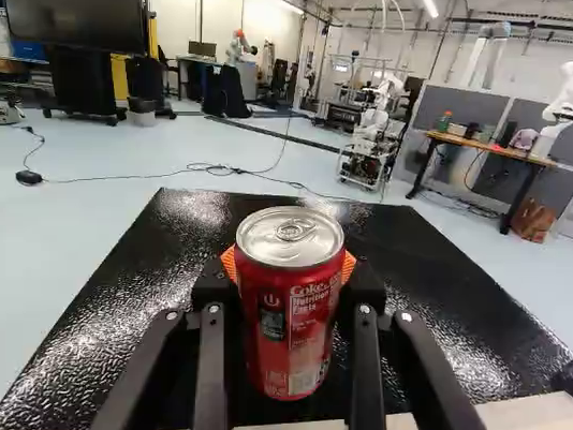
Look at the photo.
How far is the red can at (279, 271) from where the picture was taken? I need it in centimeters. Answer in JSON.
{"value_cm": 11.1}
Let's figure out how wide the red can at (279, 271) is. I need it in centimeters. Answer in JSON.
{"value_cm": 4.7}
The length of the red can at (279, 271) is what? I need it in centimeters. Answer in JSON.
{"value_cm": 11.8}
